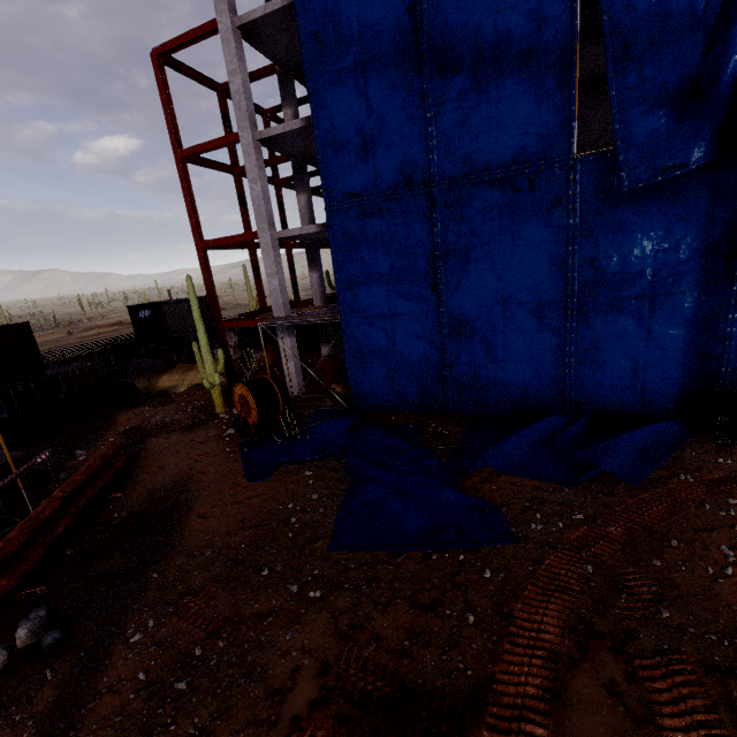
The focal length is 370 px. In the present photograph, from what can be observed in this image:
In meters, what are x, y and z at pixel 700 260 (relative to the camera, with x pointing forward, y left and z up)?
(10.16, -9.16, 2.97)

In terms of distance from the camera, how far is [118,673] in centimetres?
600

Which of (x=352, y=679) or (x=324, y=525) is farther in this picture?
(x=324, y=525)

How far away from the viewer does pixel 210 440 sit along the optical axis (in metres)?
14.5

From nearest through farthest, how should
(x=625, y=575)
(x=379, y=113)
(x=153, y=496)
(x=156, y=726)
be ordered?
(x=156, y=726) → (x=625, y=575) → (x=153, y=496) → (x=379, y=113)

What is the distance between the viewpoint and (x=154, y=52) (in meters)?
15.9

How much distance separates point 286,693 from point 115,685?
9.30ft

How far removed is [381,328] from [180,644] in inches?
417

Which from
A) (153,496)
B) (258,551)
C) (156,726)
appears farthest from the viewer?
(153,496)

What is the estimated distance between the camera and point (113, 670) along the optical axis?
604cm

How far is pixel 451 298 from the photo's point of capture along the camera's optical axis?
12.8 m

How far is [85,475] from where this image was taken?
429 inches

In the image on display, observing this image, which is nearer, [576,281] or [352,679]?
[352,679]

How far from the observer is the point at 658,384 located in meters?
11.4

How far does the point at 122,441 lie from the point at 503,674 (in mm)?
15942

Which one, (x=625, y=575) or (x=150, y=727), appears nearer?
(x=150, y=727)

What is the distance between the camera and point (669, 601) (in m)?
5.99

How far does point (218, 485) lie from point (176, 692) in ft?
19.6

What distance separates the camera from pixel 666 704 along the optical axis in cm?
471

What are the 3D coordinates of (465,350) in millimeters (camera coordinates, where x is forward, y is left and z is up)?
(13148, -3472, 637)

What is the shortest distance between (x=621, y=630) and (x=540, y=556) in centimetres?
164

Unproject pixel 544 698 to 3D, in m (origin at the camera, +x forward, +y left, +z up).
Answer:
(4.94, -2.35, -4.42)

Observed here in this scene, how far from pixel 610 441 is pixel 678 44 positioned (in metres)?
10.0
